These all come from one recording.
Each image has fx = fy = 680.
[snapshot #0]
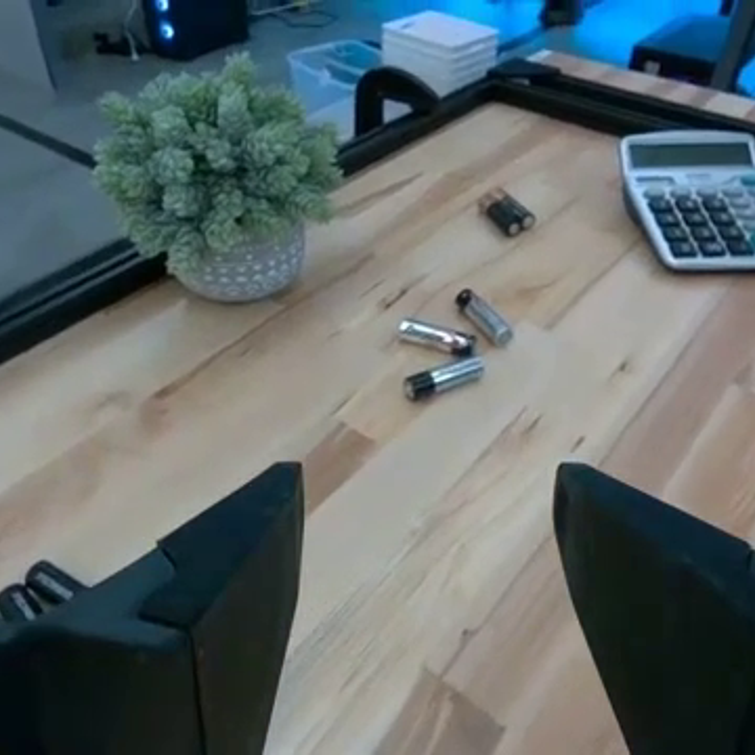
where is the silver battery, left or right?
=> right
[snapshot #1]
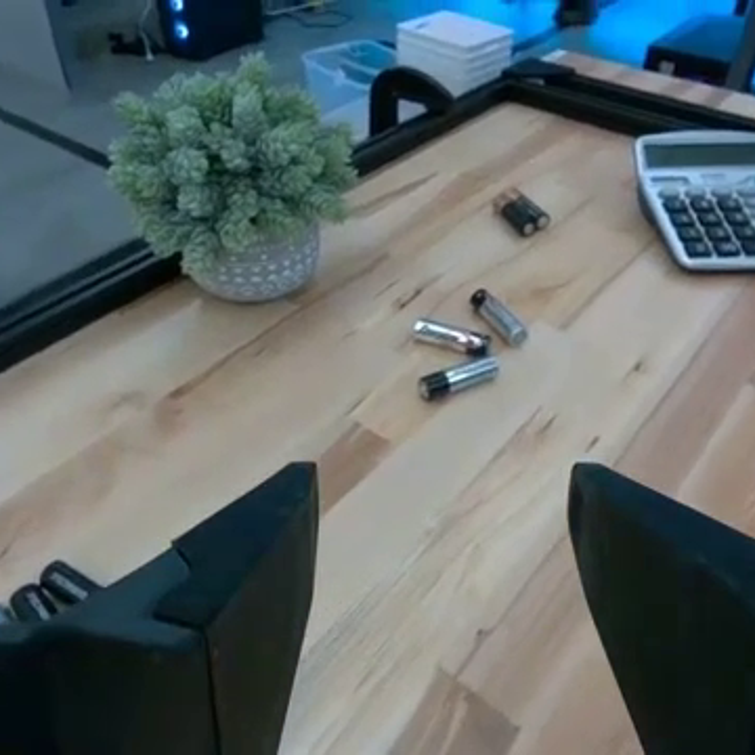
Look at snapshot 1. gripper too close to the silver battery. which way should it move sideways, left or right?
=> left
